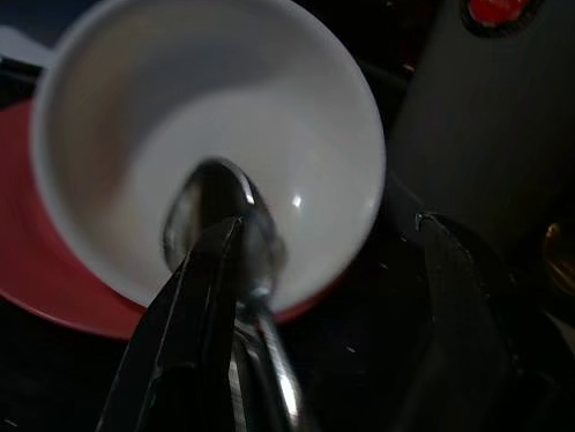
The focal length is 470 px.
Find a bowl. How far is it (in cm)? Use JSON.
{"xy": [215, 110], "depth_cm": 23.2}
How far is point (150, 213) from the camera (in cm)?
21.3
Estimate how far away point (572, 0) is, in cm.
21.3
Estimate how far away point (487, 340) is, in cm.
7.4
